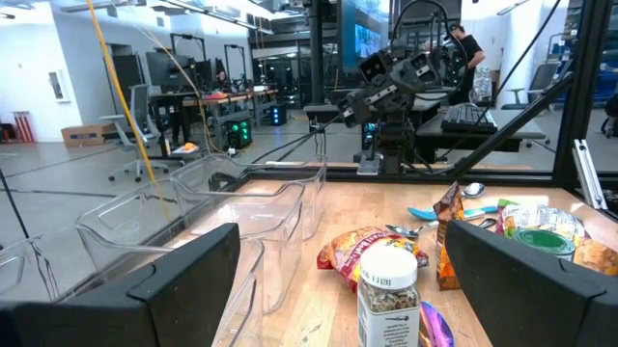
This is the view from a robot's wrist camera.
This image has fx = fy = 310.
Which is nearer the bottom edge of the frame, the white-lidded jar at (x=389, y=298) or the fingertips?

The white-lidded jar at (x=389, y=298)

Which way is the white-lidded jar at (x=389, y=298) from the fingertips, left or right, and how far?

Right by 49 millimeters

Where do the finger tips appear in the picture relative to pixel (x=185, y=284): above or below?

Above

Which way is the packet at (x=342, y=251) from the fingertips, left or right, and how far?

Right by 29 millimeters

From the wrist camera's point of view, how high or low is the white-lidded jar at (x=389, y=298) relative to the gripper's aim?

Down by 114 millimeters

